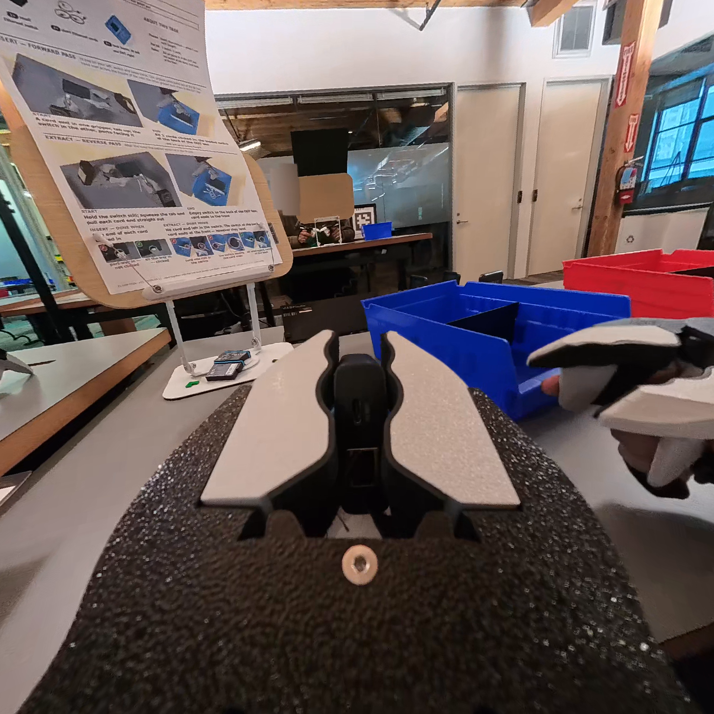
### Give the depth of the spot at (27, 282) relative to the camera. A rough figure will do. Reply in plain English.
In camera coordinates, the spot at (27, 282) has a depth of 11 feet.

### How far off is the spot at (174, 613) from the spot at (541, 222)? A rough figure will do. Reply in plain English.
The 3D distance between the spot at (541, 222) and the spot at (174, 613) comes to 18 feet.

### If I'm looking through this camera, how far away is the spot at (241, 32)? A rough figure will do. Reply in plain English.
From the viewpoint of this photo, the spot at (241, 32) is 10 feet away.

### Checking: how far is the spot at (541, 222) from my camera right now? A rough figure will do. Reply in plain English.
The spot at (541, 222) appears at a camera distance of 15 feet.

### What's the camera depth reading for the spot at (15, 318)? A rough figure will do. Reply in plain English.
Relative to the camera, the spot at (15, 318) sits at a depth of 9 feet.

### Would you say the spot at (174, 613) or the spot at (709, 2) is farther from the camera? Reply in plain English.
Comparing the spot at (709, 2) and the spot at (174, 613), the more distant object is the spot at (709, 2).

### Tell me the distance from the viewpoint to the spot at (304, 265). A rough figure will do. Reply in plain English.
The spot at (304, 265) has a depth from the camera of 6 feet.

